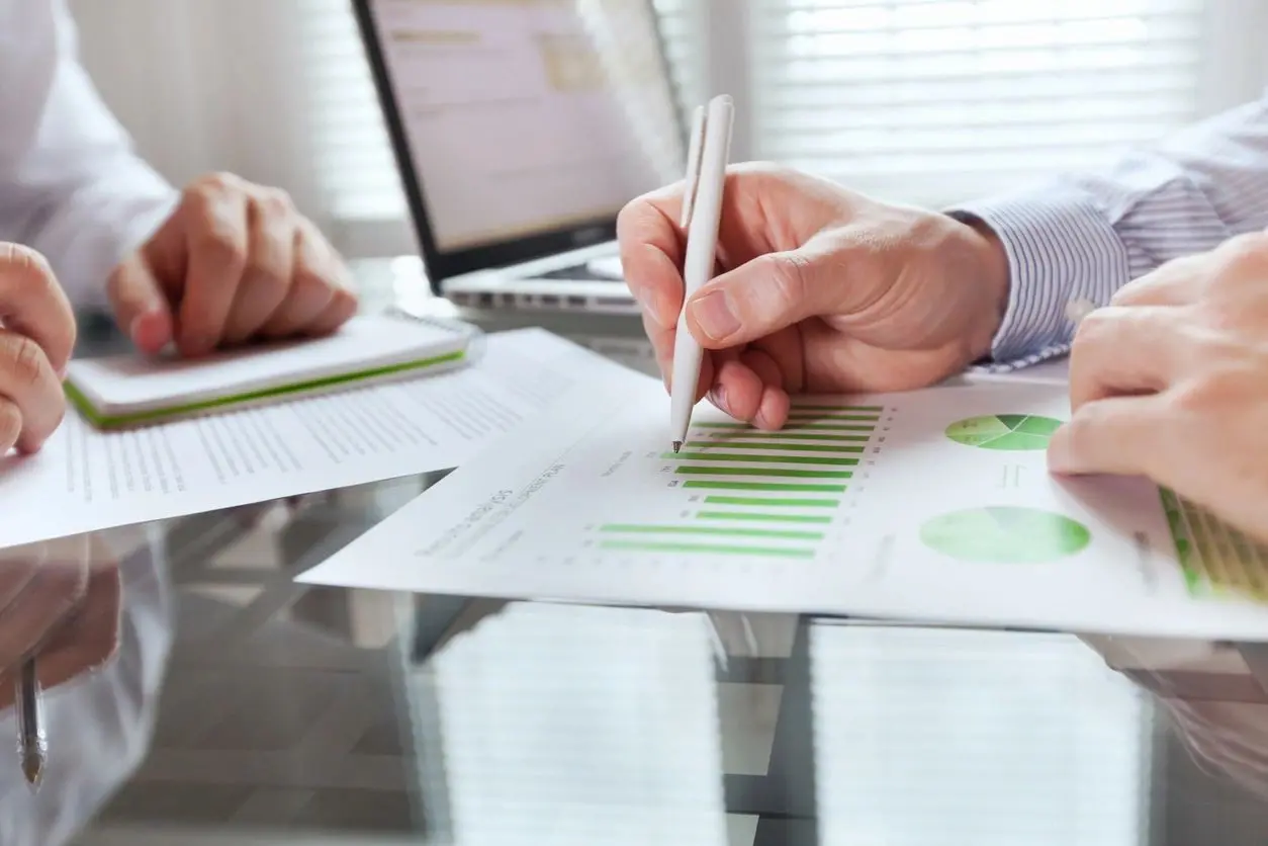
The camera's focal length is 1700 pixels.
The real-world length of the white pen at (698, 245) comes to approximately 13.2 cm.
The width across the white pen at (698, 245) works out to 1.0 cm.
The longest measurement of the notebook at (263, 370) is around 18.5 cm.
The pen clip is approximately 0.4 cm in width.
